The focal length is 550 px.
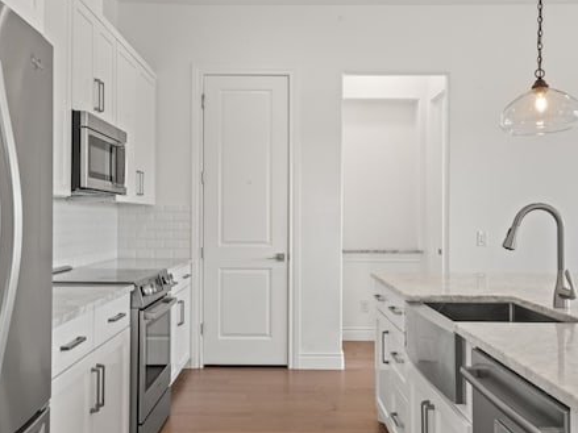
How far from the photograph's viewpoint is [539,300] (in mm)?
2193

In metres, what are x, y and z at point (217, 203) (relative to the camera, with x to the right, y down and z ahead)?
(-0.60, -0.11, 4.60)

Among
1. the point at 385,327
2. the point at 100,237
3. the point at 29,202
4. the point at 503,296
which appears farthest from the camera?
the point at 100,237

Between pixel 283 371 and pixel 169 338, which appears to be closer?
pixel 169 338

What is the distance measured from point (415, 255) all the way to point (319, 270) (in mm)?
1563

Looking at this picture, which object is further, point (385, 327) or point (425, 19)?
point (425, 19)

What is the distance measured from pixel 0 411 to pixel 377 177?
5.02 meters

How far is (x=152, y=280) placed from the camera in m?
2.95

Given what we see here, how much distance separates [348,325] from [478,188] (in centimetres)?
200

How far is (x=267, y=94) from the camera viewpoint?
4627 millimetres

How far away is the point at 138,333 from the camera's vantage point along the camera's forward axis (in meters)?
2.68

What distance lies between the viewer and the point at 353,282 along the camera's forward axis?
18.8 feet

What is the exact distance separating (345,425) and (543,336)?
6.56 feet

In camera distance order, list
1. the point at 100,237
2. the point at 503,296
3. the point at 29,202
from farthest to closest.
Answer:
the point at 100,237, the point at 503,296, the point at 29,202

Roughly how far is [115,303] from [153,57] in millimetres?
2834

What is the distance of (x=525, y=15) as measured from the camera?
15.2 feet

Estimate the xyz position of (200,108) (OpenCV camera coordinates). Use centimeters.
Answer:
(-74, -91, 461)

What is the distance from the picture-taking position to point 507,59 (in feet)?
15.2

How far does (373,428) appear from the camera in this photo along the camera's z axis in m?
3.17

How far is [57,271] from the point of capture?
325 cm

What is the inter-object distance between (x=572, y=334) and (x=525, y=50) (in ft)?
12.4

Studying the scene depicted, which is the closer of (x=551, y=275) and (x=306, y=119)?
(x=551, y=275)

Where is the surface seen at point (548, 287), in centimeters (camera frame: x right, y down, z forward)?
(125, 34, 265)
